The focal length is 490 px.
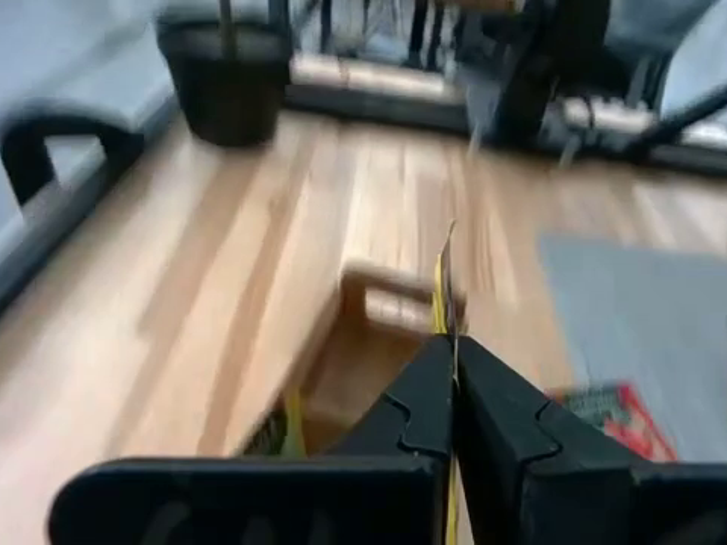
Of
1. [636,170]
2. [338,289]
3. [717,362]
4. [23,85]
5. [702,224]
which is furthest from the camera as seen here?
[23,85]

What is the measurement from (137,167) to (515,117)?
1.244 ft

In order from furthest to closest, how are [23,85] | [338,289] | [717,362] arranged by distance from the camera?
[23,85], [717,362], [338,289]

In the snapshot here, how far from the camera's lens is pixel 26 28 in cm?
309.2

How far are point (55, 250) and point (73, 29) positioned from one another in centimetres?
354.4

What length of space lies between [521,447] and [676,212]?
1.732 feet

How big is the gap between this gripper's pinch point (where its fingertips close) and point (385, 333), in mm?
177

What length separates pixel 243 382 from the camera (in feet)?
0.936

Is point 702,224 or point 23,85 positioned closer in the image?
point 702,224

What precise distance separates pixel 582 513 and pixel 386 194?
16.43 inches

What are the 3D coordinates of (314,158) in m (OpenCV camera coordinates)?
(-0.047, -0.112, 0.488)

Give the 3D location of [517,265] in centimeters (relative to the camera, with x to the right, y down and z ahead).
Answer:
(12.6, -0.6, 38.9)

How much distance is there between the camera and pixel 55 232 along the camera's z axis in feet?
1.168

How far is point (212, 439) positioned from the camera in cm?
25.7

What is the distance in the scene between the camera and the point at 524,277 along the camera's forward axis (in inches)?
14.89

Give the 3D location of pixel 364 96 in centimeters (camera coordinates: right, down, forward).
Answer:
(0.2, -20.7, 58.1)

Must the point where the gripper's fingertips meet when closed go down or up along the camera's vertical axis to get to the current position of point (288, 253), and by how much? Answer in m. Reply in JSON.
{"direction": "up", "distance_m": 0.034}

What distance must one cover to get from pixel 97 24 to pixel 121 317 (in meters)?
3.723

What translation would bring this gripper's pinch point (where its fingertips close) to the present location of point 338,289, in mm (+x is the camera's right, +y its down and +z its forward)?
(-35, -11, 165)

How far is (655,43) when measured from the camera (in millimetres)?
1677

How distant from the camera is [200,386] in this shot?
281 millimetres

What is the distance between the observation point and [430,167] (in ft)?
1.638

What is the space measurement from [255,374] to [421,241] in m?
0.179

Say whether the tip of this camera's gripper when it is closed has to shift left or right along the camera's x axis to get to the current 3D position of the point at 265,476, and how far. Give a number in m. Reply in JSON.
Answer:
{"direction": "left", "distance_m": 0.028}

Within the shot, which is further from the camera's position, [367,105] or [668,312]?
[367,105]

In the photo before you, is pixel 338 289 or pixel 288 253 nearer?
pixel 338 289

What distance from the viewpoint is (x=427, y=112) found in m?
0.561
